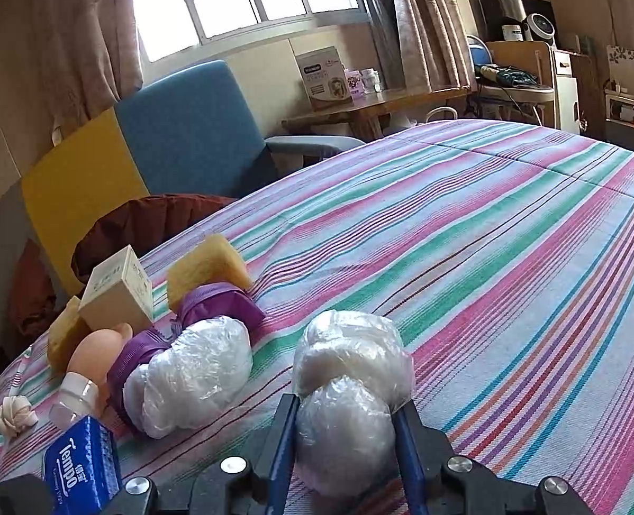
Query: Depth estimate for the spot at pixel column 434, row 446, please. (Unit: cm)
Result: 7.6 cm
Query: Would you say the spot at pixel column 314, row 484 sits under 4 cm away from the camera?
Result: no
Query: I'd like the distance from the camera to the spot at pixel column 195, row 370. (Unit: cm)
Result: 13.4 cm
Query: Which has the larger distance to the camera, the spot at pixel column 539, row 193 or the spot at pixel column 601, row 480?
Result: the spot at pixel column 539, row 193
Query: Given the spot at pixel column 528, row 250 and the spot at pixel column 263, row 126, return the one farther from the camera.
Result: the spot at pixel column 263, row 126
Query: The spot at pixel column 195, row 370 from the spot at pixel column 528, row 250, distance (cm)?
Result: 20.2 cm
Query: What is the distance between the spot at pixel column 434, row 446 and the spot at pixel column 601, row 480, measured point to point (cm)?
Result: 6.9 cm
